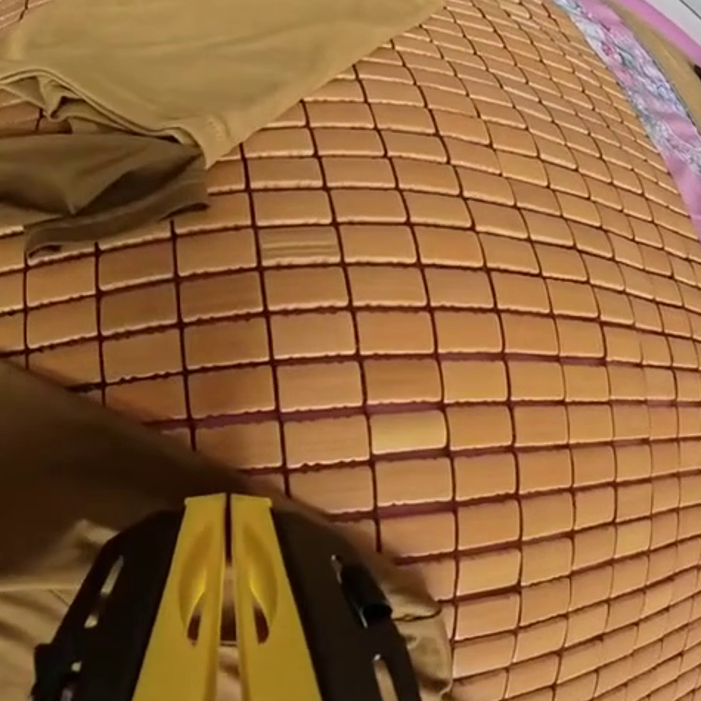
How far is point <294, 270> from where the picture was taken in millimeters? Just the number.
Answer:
202
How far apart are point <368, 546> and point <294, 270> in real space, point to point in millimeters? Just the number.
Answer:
132
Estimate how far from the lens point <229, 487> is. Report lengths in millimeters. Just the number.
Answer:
165
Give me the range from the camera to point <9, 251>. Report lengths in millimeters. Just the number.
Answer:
173
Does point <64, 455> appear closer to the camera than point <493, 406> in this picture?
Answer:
Yes
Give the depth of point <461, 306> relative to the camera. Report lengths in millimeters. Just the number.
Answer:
220
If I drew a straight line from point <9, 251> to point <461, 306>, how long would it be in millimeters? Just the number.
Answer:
233
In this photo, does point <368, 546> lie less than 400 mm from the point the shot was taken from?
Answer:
Yes
